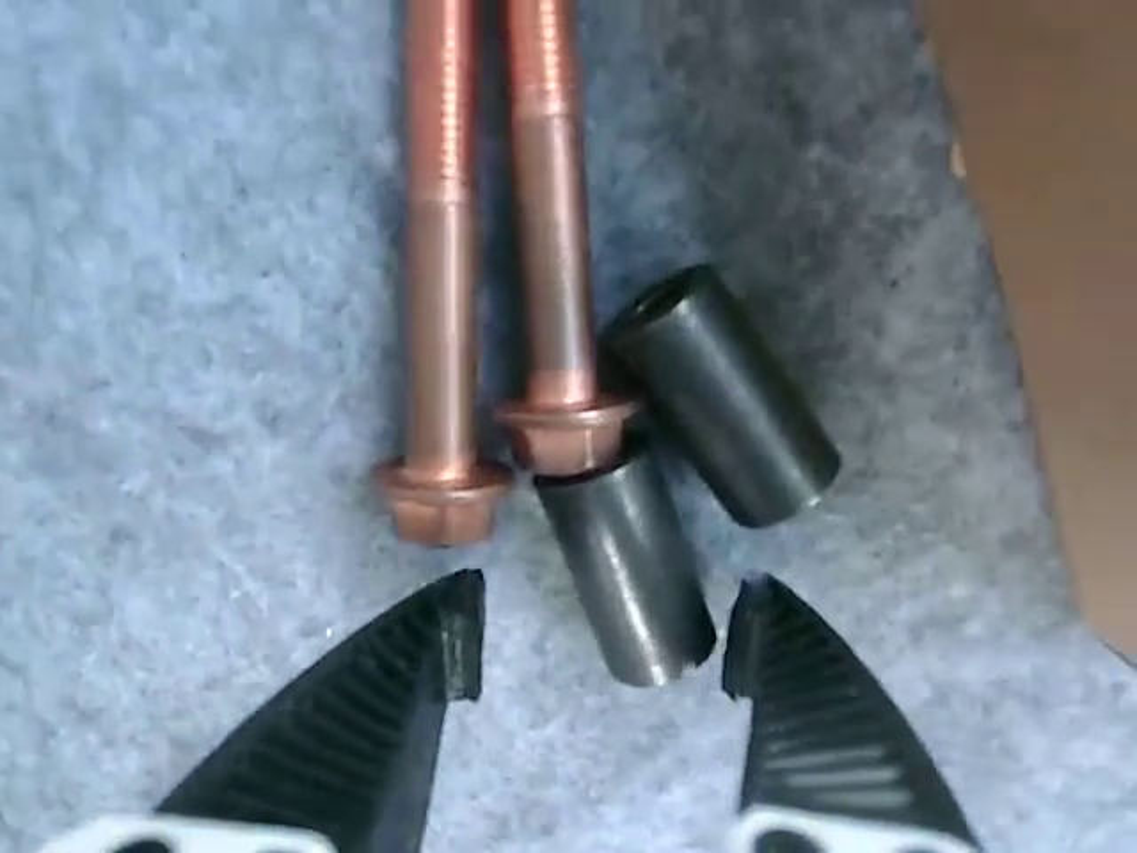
| line length the dark sleeve located at [626, 566] to the bolt located at [553, 233] (centimeters) | 4.5 |
| the dark sleeve width, estimated (centimeters) | 1.7 |
